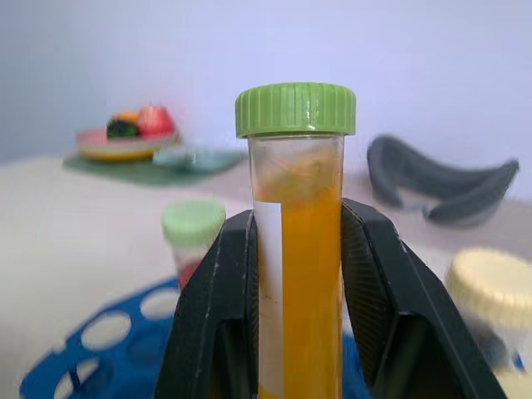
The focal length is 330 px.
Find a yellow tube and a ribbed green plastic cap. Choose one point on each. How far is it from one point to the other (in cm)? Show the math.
Yellow tube: at (301, 275), depth ≈ 8.5 cm
Ribbed green plastic cap: at (295, 109), depth ≈ 7.8 cm
Difference in the image plane ≈ 4.1 cm
Depth difference = 8.5 − 7.8 = 0.7 cm
Total distance = √(difference in the image plane² + depth difference²) = √(4.1² + 0.7²) = 4.2 cm
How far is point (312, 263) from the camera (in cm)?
8.4
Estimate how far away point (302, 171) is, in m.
0.081
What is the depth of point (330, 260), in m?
0.087
